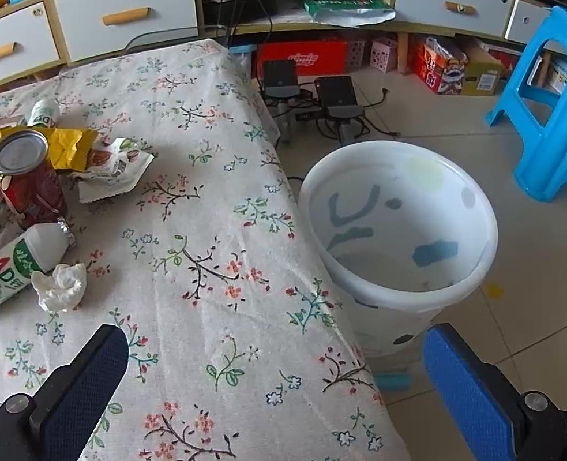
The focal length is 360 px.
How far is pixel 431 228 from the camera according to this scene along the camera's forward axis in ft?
1.302

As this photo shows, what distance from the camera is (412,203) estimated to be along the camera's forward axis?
1.309ft

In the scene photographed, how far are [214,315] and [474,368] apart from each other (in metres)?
0.172

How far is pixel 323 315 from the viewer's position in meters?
0.224

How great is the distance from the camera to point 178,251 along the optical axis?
9.98 inches

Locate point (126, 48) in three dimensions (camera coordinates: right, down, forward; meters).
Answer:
(-0.401, -0.468, 0.763)

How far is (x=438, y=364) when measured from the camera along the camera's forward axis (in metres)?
0.097

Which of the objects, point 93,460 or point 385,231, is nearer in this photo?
point 93,460

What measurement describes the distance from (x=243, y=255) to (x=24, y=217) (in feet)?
0.593

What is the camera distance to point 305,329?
0.711 feet

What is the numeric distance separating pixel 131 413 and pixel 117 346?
0.116m

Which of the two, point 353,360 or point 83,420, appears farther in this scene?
point 353,360

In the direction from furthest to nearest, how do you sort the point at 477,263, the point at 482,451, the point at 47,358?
the point at 477,263
the point at 47,358
the point at 482,451

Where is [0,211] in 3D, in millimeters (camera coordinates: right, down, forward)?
(-286, -18, 277)

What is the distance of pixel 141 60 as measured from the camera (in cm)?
45.5

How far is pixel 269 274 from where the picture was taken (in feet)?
0.797

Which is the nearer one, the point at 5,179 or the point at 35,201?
the point at 5,179

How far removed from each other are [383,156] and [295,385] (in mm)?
258

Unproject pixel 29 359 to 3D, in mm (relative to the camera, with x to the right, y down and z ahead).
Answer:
(-179, 92, 193)

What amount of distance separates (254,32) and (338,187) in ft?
2.250

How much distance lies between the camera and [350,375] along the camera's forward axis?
0.651ft

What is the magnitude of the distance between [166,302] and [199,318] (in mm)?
27

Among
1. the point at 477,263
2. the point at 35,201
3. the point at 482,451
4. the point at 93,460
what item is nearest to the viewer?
the point at 482,451
